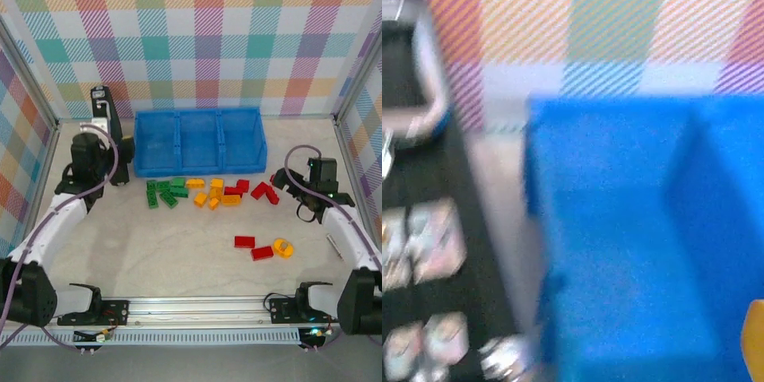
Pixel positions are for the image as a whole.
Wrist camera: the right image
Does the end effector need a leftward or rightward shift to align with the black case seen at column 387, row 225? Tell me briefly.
The answer is left.
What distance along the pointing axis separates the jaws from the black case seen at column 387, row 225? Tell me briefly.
Roughly 5.9 cm.
